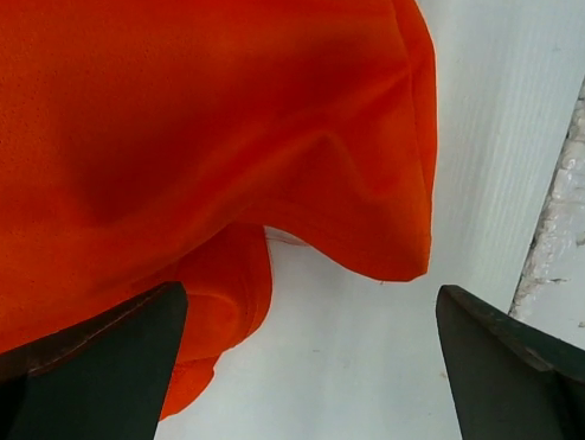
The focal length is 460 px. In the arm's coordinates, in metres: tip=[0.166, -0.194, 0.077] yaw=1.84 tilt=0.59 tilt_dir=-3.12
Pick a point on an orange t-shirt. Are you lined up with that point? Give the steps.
Orange t-shirt: pixel (133, 104)
Spot straight below the gripper: (294, 236)
Gap right in the picture ≈ -0.049 m
Gap up in the picture ≈ 0.058 m
Picture right, in the arm's axes = (cos(yaw), sin(yaw)) = (cos(1.84), sin(1.84)) = (-0.266, 0.964)
Picture up, in the arm's axes = (-sin(yaw), cos(yaw)) = (-0.964, -0.266)
Move = gap right · picture right + gap up · picture up = -0.049 · (-0.266, 0.964) + 0.058 · (-0.964, -0.266) = (-0.043, -0.063) m
New position = tip + move = (0.166, -0.194) + (-0.043, -0.063) = (0.123, -0.257) m
Distance to move = √((-0.043)² + (-0.063)²) = 0.076 m
Lined up (within 0.02 m)? 0.076 ≥ 0.02, so no
